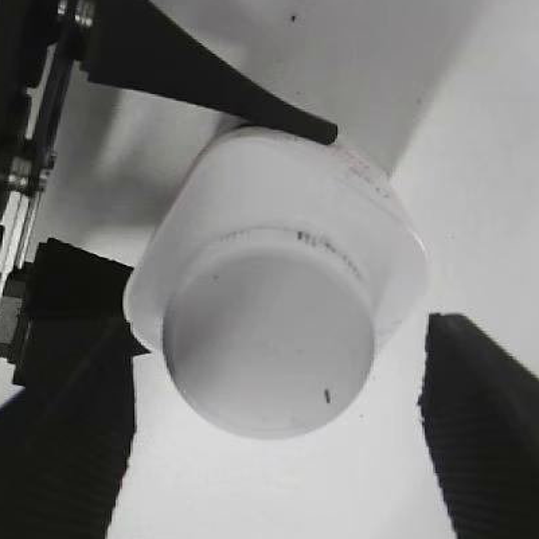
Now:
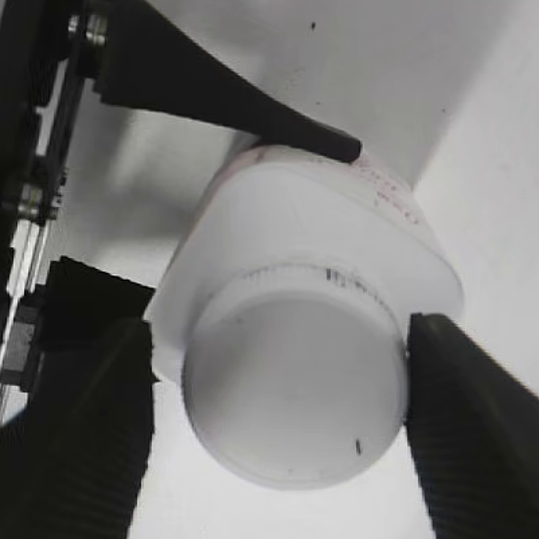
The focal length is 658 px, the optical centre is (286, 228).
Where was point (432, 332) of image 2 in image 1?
on the gripper
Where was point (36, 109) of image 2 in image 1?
[26, 90]
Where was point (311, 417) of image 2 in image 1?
[283, 368]
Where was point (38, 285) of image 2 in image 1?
[26, 263]
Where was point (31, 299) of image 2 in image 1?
[20, 274]
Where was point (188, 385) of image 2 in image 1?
[169, 342]
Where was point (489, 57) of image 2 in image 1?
[462, 49]
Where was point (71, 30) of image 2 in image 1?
[61, 12]
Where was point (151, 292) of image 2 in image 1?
[132, 269]
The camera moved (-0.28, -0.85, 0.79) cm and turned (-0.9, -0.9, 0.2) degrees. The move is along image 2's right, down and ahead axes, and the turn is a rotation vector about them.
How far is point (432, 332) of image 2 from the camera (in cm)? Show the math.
In image 1: it moves with the camera, so can't triangulate
Depth by eye ≈ 10.8 cm
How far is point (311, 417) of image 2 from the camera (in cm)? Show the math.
In image 1: (283, 368)
Lens distortion: small
With the camera's turn undone = (283, 368) rotated by (0.9, 0.9, -0.2) degrees = (294, 357)
Shift in y = 357 − 417 = -60 px
Pixels from centre = 357 − 228 = 129 px
Depth = (focal length × move down − pixels from centre × move ahead) ÷ shift = (658 × (-0.85) − 129 × 0.79) ÷ (-60) = (-559.3 − 101.91) ÷ (-60) = -661.21 ÷ (-60) = 11.0 cm
